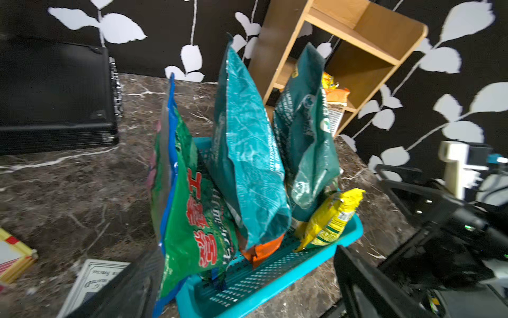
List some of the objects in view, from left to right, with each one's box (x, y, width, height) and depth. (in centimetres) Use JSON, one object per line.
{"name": "green plastic bag", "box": [147, 74, 91, 234], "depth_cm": 16.3}
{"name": "turquoise plastic basket", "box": [176, 137, 187, 181], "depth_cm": 24.0}
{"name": "teal plastic bag", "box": [208, 39, 83, 211], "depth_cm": 14.7}
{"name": "orange packet", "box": [237, 229, 48, 40], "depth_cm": 29.3}
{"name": "green plastic bag", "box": [274, 43, 67, 179], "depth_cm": 22.6}
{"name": "yellow snack bag", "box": [294, 188, 71, 64], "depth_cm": 28.8}
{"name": "wooden shelf", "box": [305, 8, 95, 57], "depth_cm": 36.7}
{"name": "orange packet", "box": [324, 88, 26, 24], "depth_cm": 32.7}

